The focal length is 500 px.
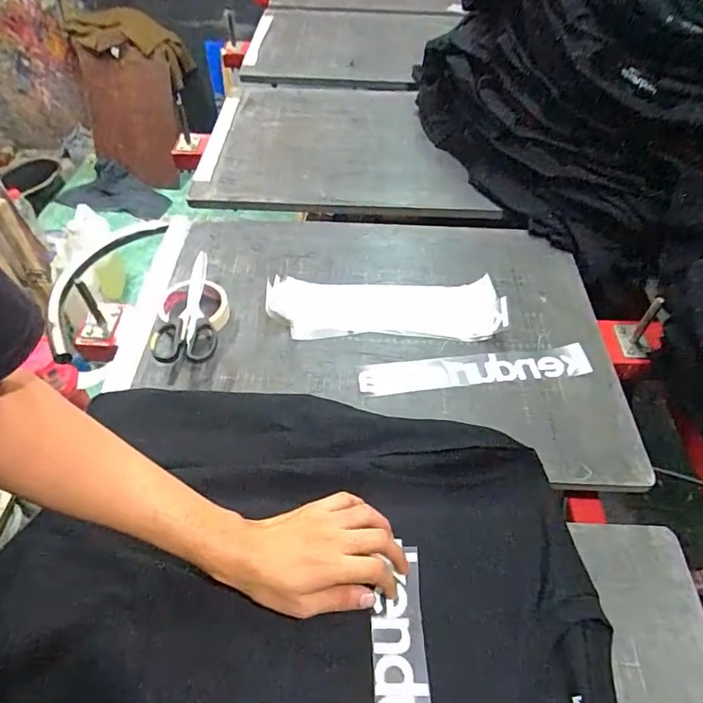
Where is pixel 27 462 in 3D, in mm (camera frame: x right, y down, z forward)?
(-246, 84, 381)

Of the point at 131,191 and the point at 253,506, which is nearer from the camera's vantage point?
the point at 253,506

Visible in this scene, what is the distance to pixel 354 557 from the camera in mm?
440

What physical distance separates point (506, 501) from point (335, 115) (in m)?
0.907

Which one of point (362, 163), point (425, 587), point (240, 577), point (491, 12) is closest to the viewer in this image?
point (240, 577)

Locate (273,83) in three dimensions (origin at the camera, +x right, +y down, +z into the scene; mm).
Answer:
(-183, -630, 1178)

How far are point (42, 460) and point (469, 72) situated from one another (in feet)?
3.031

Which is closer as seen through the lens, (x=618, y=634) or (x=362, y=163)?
(x=618, y=634)

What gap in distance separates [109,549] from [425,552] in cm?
30.4

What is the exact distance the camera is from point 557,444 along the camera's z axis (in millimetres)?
586

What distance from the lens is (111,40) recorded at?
91.93 inches

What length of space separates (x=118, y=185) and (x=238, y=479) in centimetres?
238.9

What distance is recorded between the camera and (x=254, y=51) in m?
1.318

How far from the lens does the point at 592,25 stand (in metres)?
0.729

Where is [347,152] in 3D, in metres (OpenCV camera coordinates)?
(-0.008, -0.398, 1.002)

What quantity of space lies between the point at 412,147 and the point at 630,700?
929mm

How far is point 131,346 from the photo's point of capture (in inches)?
44.91

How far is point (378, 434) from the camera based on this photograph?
55.7 cm

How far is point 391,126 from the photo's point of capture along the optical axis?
108.0 centimetres

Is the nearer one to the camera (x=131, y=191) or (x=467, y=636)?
(x=467, y=636)

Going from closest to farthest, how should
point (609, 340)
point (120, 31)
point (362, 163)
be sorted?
point (609, 340) < point (362, 163) < point (120, 31)

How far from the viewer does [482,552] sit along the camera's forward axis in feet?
1.653

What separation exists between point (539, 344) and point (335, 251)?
33.5 centimetres
